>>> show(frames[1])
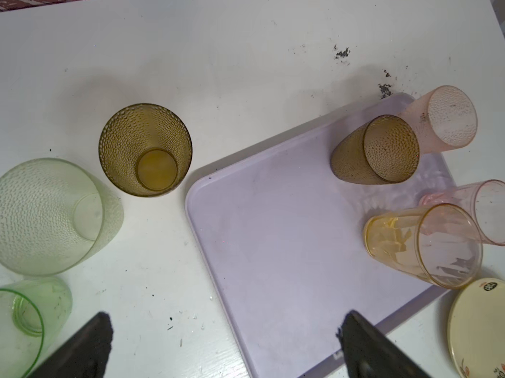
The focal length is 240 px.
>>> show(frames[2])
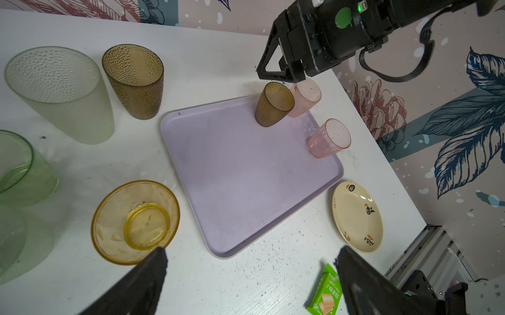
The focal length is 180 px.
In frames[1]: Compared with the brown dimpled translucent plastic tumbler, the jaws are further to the left in the image.
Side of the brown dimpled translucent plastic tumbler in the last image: left.
